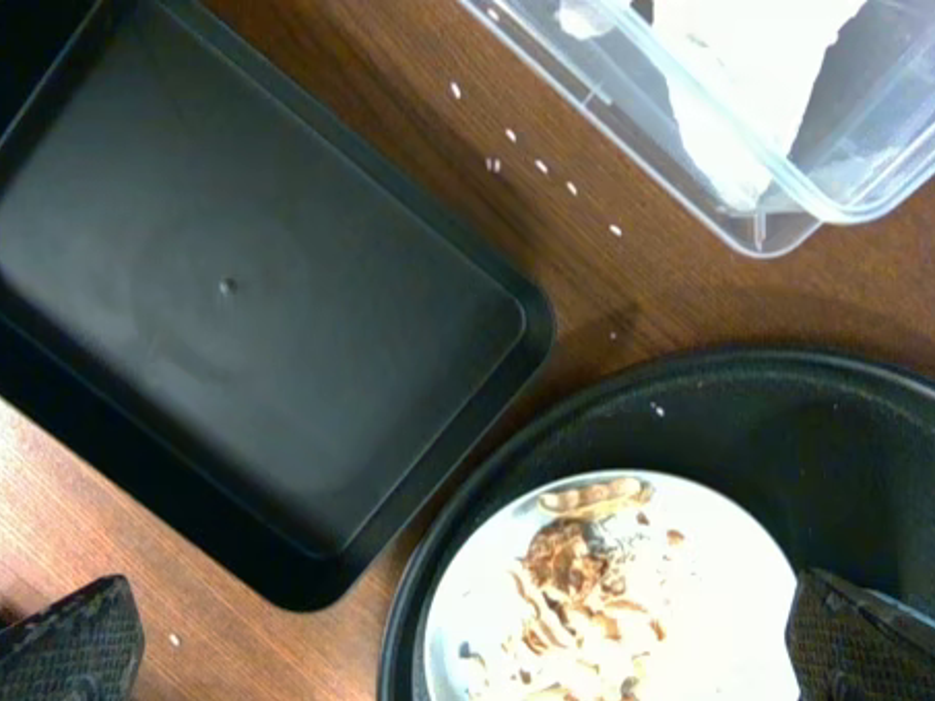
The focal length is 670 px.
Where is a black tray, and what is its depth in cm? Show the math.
Pixel: (131, 227)
Edges: (65, 442), (321, 107)
Apparent size = sqrt((321 - 65)^2 + (442 - 107)^2) = 422 px
Real size: about 19.4 cm
Distance from the camera = focal length * real size / apparent size = 670 * 19.4 / 422 = 30.8 cm
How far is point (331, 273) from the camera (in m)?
0.324
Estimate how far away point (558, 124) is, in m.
0.315
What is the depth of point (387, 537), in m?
0.327
